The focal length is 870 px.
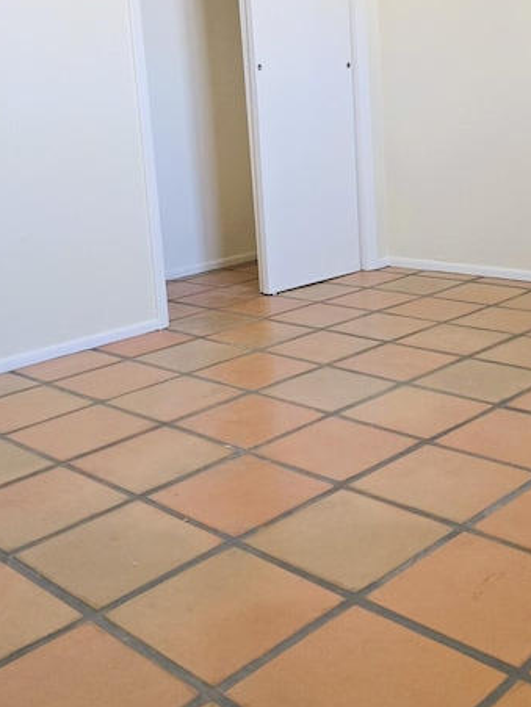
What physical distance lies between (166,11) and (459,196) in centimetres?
157

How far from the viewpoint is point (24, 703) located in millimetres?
1267

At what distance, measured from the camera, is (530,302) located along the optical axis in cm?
313

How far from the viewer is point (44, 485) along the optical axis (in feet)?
6.41

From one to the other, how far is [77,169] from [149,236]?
37 cm

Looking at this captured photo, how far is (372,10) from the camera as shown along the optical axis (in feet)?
12.0

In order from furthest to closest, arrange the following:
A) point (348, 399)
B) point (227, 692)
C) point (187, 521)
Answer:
1. point (348, 399)
2. point (187, 521)
3. point (227, 692)

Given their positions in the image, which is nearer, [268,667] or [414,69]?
[268,667]

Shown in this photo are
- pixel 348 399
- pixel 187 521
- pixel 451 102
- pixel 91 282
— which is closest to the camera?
pixel 187 521

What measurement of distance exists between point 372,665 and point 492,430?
0.88 meters

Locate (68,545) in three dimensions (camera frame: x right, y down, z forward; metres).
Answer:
(-0.37, 0.35, 1.69)

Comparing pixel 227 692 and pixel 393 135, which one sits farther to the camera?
pixel 393 135

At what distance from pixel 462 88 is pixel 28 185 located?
1817 millimetres

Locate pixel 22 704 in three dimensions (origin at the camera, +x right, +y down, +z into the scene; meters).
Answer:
(-0.33, 0.47, 1.26)

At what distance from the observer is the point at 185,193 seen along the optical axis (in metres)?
4.08

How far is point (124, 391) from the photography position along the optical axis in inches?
99.4

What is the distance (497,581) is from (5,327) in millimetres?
1860

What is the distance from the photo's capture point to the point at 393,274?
150 inches

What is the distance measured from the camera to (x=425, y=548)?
1.55m

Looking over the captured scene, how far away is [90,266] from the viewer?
2.95 metres

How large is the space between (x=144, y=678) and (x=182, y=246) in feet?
9.91

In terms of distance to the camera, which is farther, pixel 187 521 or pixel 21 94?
pixel 21 94

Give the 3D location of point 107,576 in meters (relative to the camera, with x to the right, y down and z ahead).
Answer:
(-0.27, 0.38, 1.56)
